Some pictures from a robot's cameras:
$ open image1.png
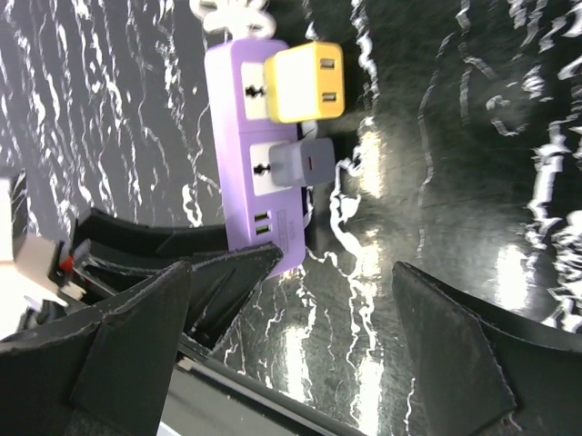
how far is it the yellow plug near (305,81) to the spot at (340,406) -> ~26.9 cm
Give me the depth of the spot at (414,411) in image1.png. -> ~26.9 cm
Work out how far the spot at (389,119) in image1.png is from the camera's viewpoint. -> ~22.1 cm
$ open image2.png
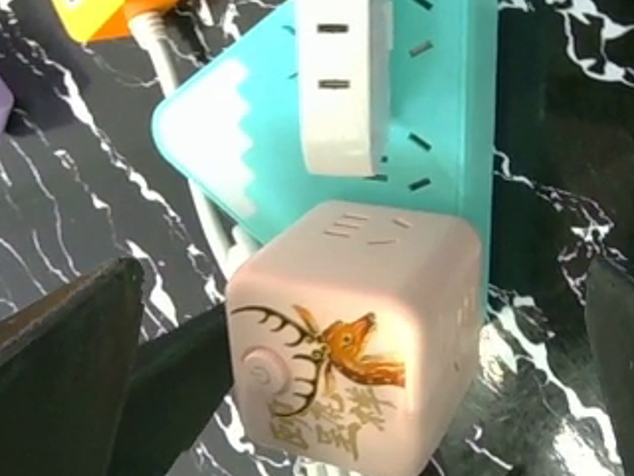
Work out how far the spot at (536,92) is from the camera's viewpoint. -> ~23.5 cm
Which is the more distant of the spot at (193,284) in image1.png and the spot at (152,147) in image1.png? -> The spot at (152,147) in image1.png
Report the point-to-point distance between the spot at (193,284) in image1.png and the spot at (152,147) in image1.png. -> ~20.9 cm
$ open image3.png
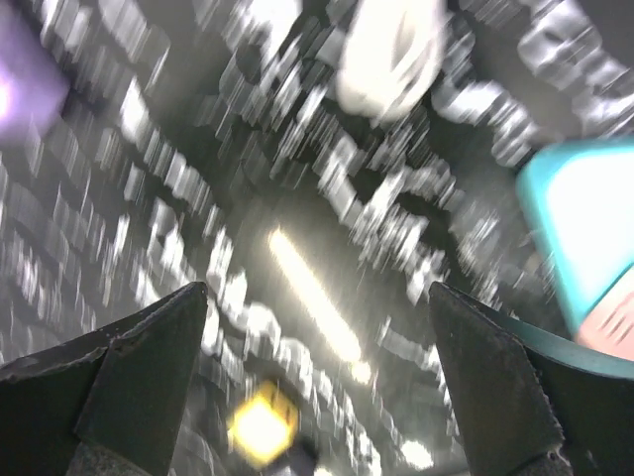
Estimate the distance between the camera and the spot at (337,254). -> ~28.3 cm
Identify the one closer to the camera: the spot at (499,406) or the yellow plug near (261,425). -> The spot at (499,406)
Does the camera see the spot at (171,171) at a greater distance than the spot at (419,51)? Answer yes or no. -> Yes
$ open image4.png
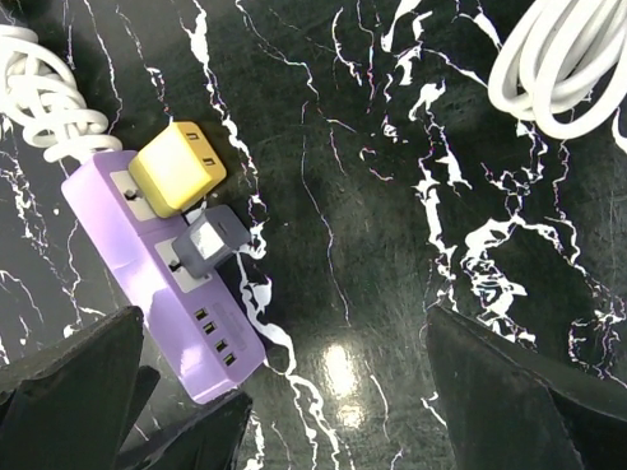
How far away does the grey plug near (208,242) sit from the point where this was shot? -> ~28.4 cm
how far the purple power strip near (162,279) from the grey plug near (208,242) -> ~3.3 cm
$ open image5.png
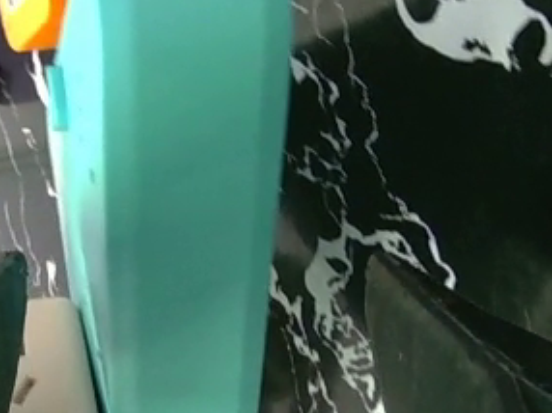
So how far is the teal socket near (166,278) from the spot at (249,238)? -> ~1.6 cm
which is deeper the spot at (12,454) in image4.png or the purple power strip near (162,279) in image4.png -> The purple power strip near (162,279) in image4.png
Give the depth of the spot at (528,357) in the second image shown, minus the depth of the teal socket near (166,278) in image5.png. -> 14.4 cm
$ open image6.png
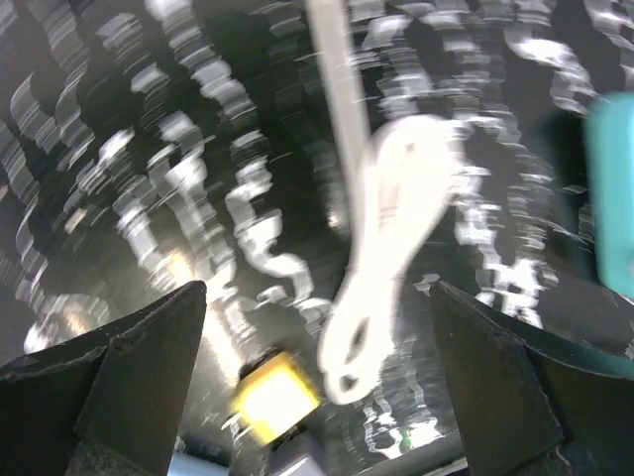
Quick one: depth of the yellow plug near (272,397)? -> ~25.3 cm
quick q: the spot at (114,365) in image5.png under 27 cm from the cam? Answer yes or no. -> Yes
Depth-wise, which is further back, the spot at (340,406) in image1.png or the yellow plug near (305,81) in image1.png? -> The spot at (340,406) in image1.png
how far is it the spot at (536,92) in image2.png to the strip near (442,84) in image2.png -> ~4.0 cm
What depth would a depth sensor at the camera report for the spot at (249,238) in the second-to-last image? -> ~12.9 cm
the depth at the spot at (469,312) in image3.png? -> ~11.0 cm
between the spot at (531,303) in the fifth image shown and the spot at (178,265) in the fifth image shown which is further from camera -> The spot at (531,303) in the fifth image shown
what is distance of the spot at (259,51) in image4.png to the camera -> ~28.3 cm
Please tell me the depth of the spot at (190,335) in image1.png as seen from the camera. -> ~21.4 cm
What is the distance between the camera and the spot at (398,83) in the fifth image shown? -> ~17.4 cm
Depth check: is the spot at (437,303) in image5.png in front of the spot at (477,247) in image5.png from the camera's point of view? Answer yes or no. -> Yes
